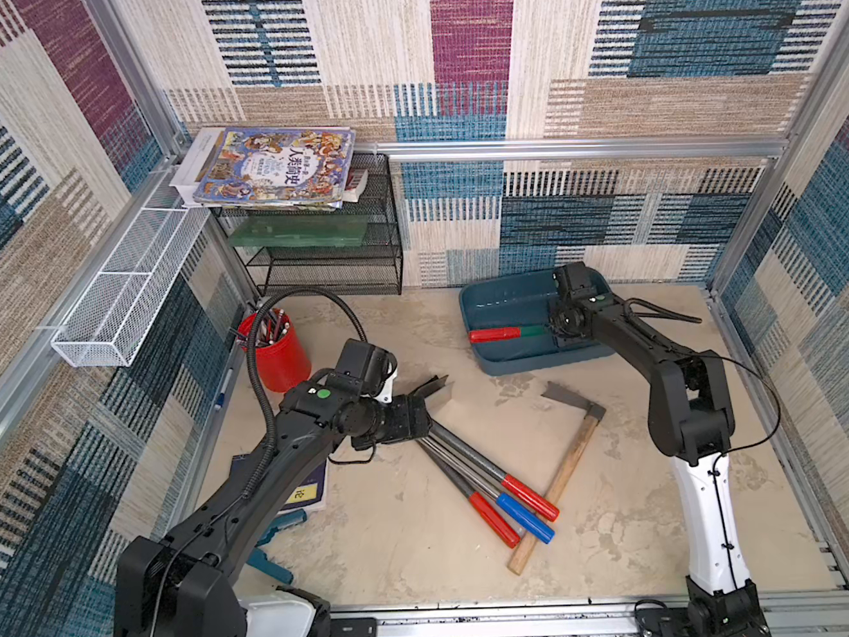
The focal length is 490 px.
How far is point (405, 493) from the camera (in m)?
0.91
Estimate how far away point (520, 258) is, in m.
1.21
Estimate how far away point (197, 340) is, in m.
1.03
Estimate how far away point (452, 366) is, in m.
1.09
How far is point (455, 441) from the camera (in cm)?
90.1
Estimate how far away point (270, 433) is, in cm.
51.5
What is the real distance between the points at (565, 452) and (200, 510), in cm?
66.6
